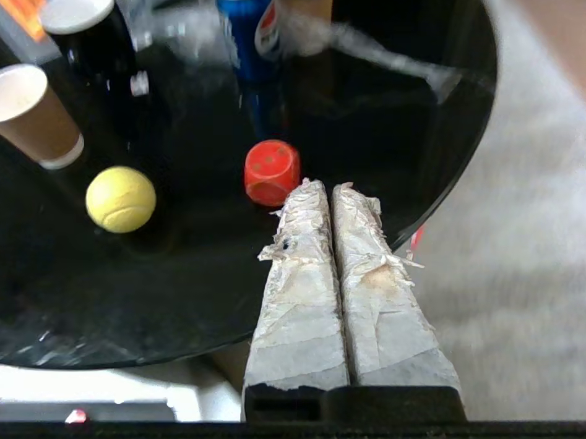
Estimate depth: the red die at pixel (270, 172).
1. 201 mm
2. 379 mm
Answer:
2.
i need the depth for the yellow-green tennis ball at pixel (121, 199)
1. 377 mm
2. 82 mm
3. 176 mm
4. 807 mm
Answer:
1.
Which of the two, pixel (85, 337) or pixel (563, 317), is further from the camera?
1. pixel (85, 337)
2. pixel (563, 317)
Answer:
2.
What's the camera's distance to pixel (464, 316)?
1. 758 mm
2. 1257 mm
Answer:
1.
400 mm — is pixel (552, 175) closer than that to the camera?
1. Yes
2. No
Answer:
2.
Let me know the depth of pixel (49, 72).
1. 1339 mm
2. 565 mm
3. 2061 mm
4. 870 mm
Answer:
2.
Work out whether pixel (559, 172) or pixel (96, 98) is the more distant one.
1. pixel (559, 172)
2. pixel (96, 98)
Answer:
1.
